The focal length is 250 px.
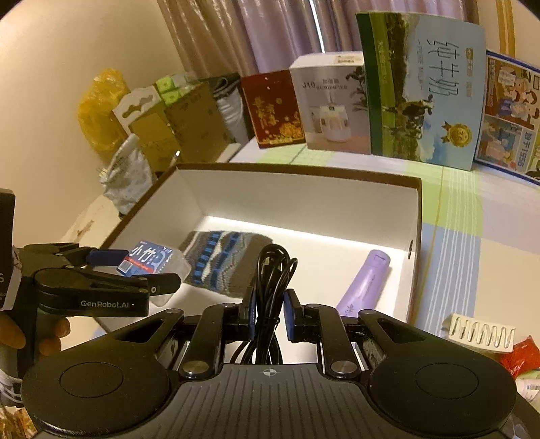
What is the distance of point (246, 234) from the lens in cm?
34.7

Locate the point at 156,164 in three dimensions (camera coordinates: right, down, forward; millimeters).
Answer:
(-504, -304, 1031)

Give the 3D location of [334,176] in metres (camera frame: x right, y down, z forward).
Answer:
(0.070, -0.059, 0.255)

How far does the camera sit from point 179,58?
4.529 ft

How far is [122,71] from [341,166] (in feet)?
4.893

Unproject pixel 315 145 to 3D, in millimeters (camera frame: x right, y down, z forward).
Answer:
(94, -175, 479)

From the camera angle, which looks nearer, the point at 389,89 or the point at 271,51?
the point at 389,89

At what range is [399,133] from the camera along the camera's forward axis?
371mm

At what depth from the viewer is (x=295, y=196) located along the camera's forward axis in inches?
11.90

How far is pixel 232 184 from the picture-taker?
0.337 metres

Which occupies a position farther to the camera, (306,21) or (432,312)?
(306,21)

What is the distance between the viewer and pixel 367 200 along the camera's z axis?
0.844ft

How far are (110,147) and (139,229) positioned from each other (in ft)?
3.714

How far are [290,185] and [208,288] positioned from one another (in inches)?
6.72

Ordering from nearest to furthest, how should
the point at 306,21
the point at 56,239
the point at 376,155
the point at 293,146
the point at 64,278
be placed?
the point at 64,278
the point at 376,155
the point at 293,146
the point at 306,21
the point at 56,239

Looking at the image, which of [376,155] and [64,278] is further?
[376,155]

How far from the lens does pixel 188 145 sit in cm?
101.2

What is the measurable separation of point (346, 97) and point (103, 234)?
3.738 ft

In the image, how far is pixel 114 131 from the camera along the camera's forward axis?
1065mm

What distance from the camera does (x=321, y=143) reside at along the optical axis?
0.470m

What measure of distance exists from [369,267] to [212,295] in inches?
7.91

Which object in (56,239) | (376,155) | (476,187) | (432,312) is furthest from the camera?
(56,239)

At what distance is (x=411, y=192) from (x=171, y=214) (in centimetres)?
32.8
